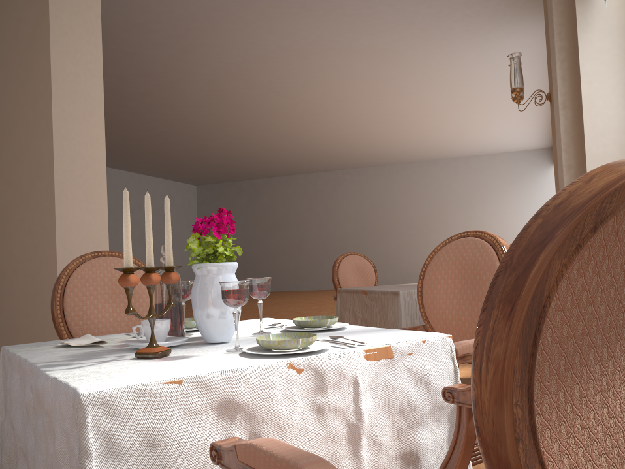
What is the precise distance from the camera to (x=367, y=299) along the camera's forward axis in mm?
3517

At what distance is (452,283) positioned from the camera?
74.3 inches

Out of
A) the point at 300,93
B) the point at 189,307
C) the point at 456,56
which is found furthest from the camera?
the point at 189,307

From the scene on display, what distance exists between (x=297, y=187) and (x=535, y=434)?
19633mm

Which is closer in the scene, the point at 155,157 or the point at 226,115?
the point at 226,115

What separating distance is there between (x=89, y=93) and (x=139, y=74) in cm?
402

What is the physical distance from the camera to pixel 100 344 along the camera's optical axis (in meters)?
1.31

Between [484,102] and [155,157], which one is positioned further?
[155,157]

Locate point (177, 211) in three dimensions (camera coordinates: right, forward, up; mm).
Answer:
(-4713, 20209, 784)

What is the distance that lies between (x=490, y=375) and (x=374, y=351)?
629 mm

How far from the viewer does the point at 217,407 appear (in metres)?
0.92

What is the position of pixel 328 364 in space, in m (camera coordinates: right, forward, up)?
(0.03, 1.04, -0.24)

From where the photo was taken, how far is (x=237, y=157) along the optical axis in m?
16.4

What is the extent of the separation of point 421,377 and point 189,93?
9.85m

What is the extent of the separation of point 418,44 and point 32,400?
328 inches

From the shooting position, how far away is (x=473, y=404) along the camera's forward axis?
0.52 meters

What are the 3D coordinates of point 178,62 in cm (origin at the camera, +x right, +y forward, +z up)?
(-202, 879, 260)

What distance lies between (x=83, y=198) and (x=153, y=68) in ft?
14.3

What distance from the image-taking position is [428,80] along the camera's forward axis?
1022cm

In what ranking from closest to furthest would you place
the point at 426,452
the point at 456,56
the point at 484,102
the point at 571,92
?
1. the point at 426,452
2. the point at 571,92
3. the point at 456,56
4. the point at 484,102

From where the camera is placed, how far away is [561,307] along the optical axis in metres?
0.53

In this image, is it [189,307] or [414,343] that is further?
[189,307]

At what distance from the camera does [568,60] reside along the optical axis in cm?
378
